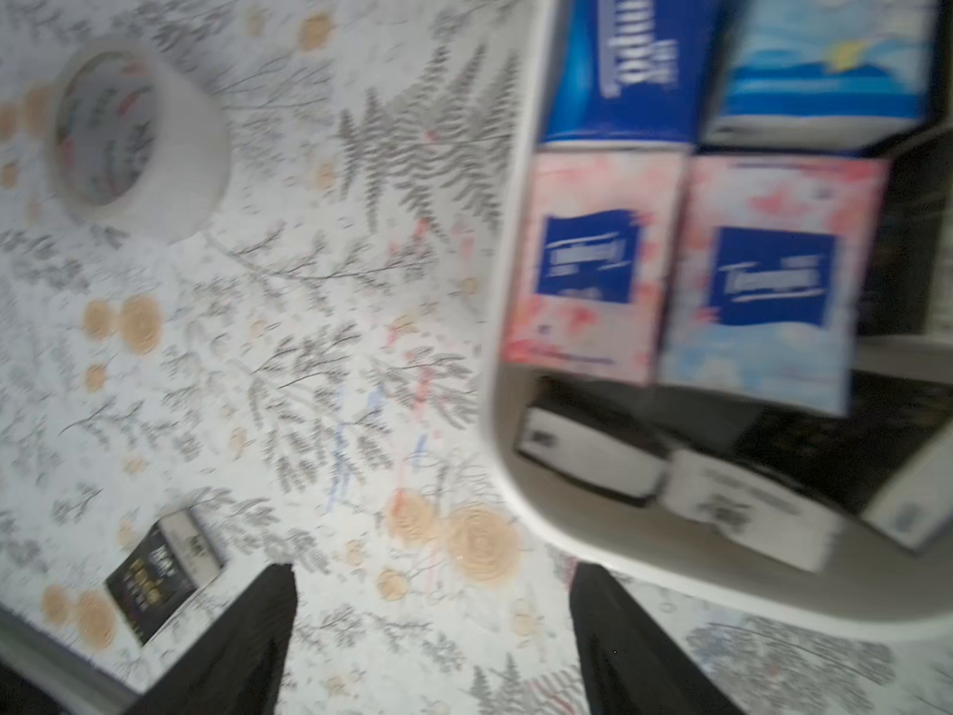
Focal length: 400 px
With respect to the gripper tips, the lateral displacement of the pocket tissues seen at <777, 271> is 10.5 cm right.
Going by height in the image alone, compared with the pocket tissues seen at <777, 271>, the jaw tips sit lower.
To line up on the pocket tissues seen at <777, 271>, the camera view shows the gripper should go up.
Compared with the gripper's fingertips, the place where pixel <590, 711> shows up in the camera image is lower.
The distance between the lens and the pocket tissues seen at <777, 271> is 12.3 cm.
